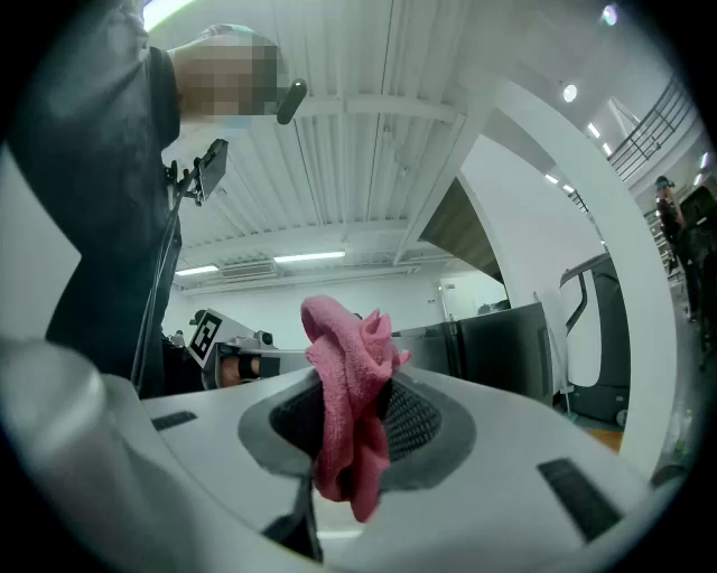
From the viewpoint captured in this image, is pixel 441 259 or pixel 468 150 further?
pixel 441 259

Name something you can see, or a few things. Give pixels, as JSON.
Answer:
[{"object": "cloth", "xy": [343, 359]}]

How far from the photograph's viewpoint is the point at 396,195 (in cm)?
212.4

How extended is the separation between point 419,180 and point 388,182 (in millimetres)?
399

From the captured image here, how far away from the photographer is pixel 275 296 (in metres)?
3.732

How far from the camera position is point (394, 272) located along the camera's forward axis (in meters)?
3.796

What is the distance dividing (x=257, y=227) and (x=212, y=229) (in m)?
0.781

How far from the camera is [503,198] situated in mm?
1333

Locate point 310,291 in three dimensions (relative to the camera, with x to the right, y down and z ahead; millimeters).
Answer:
(-1033, 193, 3837)

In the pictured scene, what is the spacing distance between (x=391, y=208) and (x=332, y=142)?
51.22 inches

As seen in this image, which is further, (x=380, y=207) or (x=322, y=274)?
(x=322, y=274)

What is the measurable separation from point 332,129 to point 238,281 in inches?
137.30

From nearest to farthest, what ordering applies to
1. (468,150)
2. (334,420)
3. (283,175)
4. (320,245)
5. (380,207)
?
(334,420) < (468,150) < (283,175) < (380,207) < (320,245)

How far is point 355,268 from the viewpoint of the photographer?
3857mm

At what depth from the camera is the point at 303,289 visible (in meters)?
3.834

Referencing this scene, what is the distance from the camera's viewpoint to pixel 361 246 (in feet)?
10.785

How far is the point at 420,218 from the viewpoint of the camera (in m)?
2.243

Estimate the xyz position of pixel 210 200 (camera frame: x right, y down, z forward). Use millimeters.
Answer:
(-1895, -1075, 1671)
